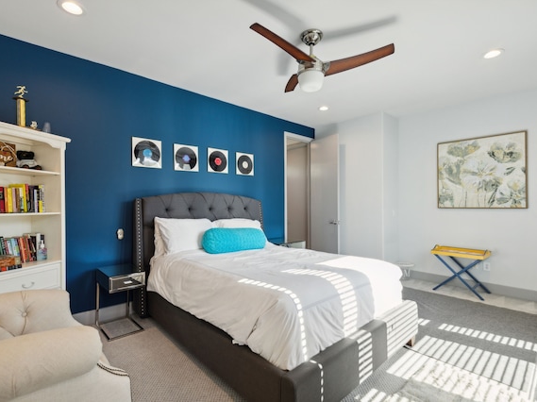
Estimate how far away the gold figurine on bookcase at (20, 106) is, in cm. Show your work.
Edges: (19, 85), (21, 127)
True size ~ 33.0 cm
Apparent size = sqrt((21 - 19)**2 + (127 - 85)**2) = 42 px
Focal length ~ 280 px
Depth = focal length * true size / apparent size = 280 * 33.0 / 42 = 220.0 cm
